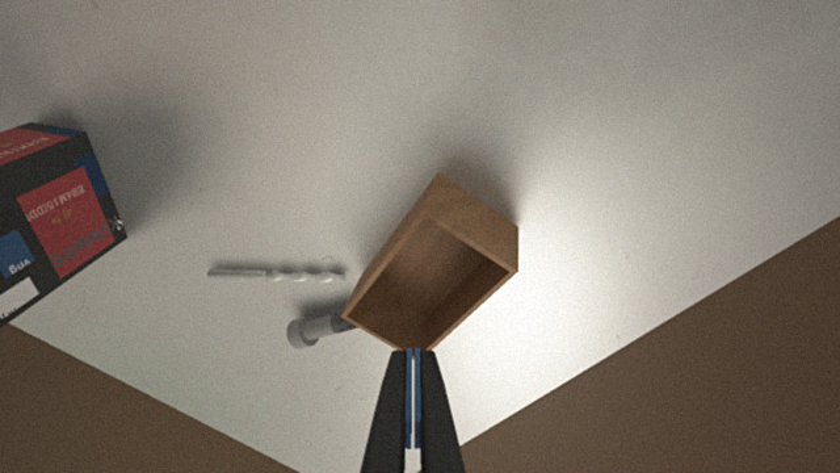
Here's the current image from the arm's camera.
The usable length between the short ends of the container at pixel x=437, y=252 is 6 centimeters.
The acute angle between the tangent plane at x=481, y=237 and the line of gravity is 1°.
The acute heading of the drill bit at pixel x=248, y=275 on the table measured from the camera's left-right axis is 8°.
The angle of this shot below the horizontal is 54°.
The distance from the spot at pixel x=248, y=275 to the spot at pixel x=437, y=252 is 10 centimeters.
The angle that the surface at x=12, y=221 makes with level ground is 90°.
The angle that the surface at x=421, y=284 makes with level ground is 0°.
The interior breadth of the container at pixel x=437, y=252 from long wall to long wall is 4 centimeters.
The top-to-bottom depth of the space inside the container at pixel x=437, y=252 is 3 centimeters.
